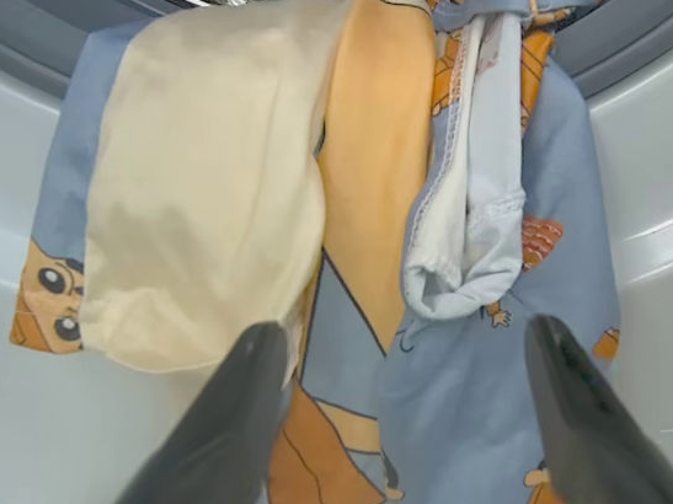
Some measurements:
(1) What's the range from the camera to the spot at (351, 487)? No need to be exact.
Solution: The spot at (351, 487) sits about 23 centimetres away.
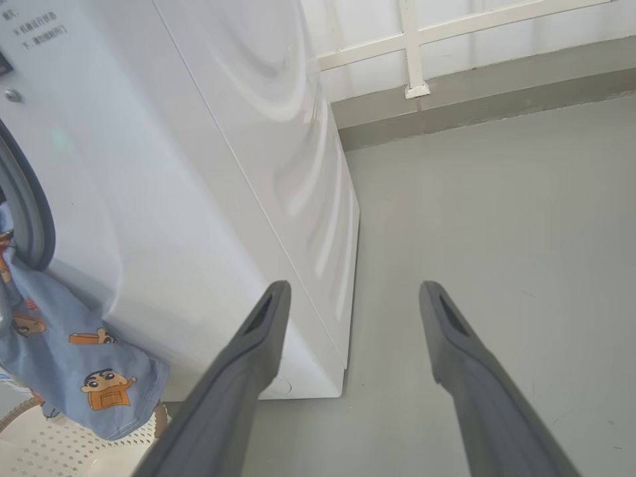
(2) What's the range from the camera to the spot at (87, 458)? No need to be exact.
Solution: The spot at (87, 458) sits about 49 centimetres away.
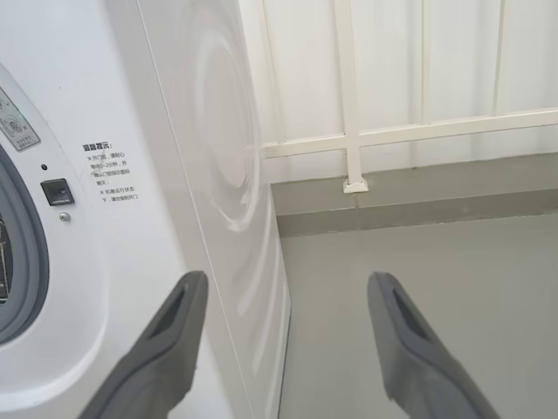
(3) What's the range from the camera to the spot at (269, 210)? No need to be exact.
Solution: The spot at (269, 210) sits about 67 centimetres away.
